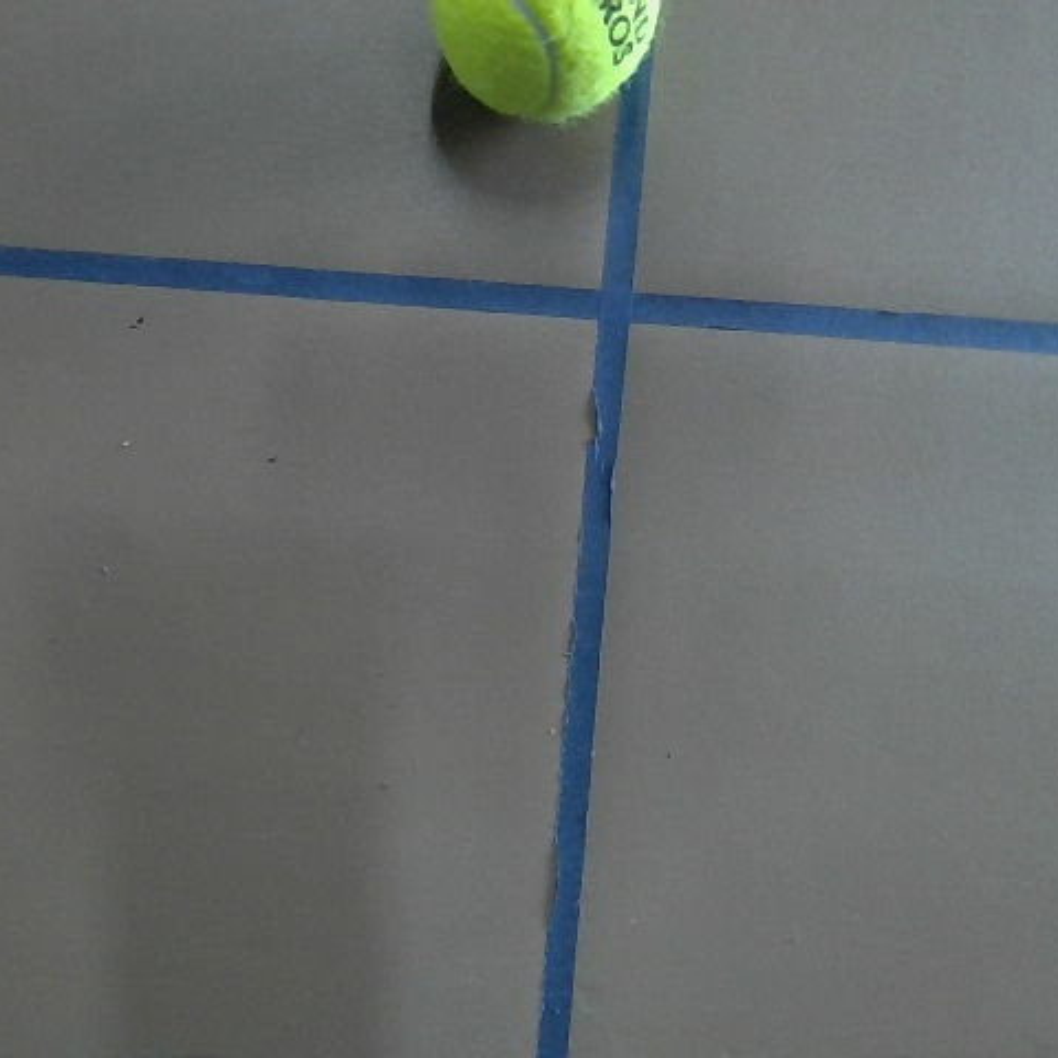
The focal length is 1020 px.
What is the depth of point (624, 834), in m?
0.339
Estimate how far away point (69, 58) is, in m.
0.346
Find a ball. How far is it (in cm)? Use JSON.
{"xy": [541, 60], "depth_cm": 29.0}
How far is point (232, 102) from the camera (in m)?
0.344
